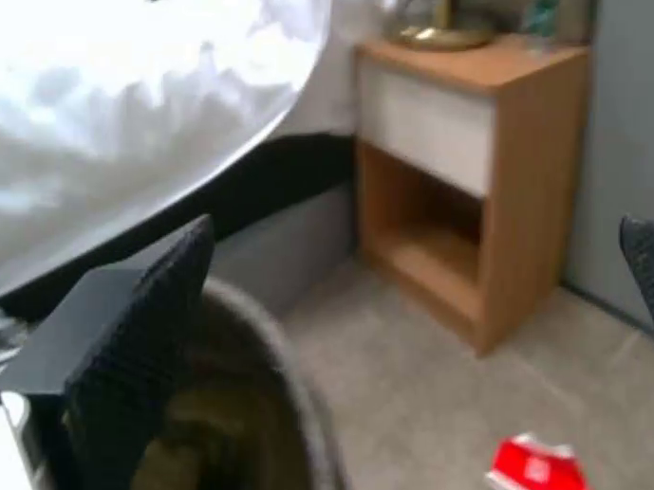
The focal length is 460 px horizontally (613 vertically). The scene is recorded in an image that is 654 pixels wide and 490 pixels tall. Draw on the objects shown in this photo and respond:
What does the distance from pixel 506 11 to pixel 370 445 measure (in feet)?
2.54

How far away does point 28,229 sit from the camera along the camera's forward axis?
0.69 m

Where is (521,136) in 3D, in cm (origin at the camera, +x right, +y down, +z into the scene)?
(35.0, -14.6, 80.0)

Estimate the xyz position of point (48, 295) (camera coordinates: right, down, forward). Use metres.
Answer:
(-0.405, 0.054, 0.725)

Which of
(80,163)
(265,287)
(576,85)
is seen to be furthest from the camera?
(265,287)

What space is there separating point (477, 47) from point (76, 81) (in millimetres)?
714

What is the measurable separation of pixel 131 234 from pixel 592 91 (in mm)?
903

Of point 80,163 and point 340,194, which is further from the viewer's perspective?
point 340,194

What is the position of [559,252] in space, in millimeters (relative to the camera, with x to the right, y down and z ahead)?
(559, 14, 1064)

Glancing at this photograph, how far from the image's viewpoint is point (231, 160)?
2.646 feet

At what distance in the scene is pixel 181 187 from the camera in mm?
772

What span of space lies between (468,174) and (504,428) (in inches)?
13.96

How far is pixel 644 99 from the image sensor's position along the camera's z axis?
0.83 metres

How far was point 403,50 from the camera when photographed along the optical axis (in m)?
0.94

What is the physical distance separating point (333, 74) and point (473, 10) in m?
0.40

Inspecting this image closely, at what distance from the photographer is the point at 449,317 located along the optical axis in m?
1.03

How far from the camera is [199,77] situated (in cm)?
78.2

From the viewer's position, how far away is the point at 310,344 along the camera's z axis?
1.04 m

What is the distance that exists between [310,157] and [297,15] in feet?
1.02

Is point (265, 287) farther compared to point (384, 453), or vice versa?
point (265, 287)

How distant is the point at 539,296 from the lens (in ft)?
3.49

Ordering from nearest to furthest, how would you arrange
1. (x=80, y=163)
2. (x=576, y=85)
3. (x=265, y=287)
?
(x=80, y=163) < (x=576, y=85) < (x=265, y=287)
